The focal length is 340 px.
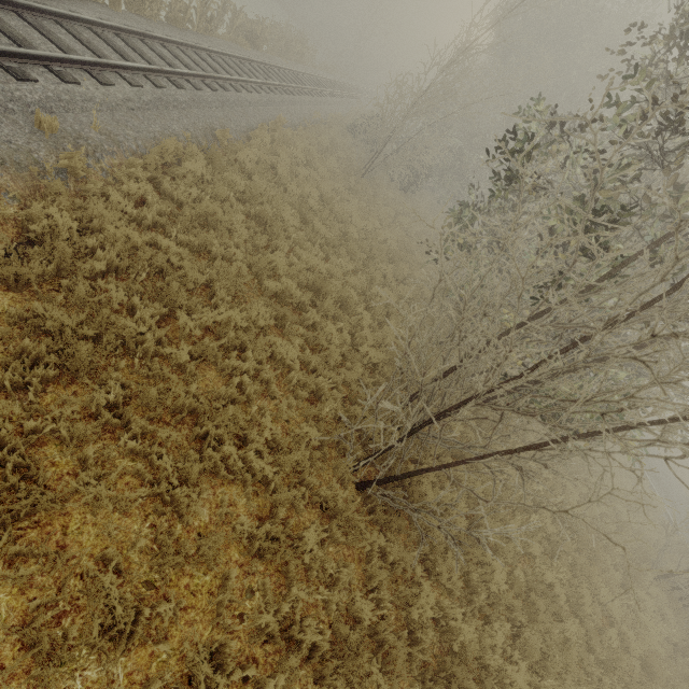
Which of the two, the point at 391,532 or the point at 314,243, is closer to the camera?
the point at 391,532

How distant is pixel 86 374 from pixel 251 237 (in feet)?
18.3

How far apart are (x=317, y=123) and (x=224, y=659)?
76.6ft

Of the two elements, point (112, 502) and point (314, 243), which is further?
point (314, 243)

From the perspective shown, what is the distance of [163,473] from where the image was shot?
4484 mm

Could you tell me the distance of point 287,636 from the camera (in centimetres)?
425

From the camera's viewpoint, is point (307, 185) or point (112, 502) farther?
point (307, 185)

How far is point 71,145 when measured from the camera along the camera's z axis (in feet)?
20.5

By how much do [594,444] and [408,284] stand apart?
30.4ft

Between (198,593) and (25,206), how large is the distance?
6.17m

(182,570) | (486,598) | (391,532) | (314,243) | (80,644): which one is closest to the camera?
(80,644)

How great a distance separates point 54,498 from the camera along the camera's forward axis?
3525mm

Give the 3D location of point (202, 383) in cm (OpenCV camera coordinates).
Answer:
(-235, 65, 572)

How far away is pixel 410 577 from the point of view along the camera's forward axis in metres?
6.05

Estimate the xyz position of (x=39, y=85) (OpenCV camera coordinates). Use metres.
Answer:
(-5.69, -4.83, 6.42)

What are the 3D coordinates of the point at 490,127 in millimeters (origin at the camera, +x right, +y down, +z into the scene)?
(11261, -16746, 26594)

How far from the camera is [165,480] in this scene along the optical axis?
172 inches

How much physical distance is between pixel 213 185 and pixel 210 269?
3.36m

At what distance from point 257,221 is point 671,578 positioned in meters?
17.9

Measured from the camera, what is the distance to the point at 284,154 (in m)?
12.9

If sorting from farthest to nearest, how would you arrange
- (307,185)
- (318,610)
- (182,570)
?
(307,185) > (318,610) > (182,570)

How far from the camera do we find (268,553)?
14.9 feet
